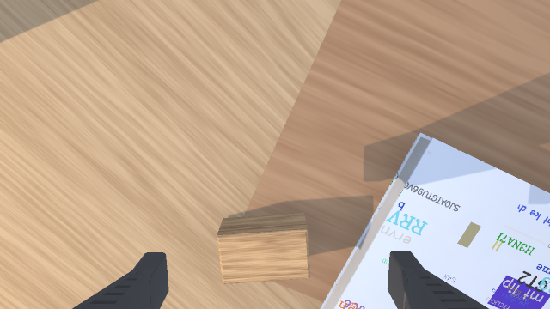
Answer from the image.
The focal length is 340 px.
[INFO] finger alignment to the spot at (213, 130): 2 inches left and 2 inches up.
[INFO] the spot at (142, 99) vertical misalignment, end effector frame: 3 inches up.
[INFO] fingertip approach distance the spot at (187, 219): 3 inches.
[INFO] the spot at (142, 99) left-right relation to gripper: Left.
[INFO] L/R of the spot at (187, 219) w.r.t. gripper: Left.
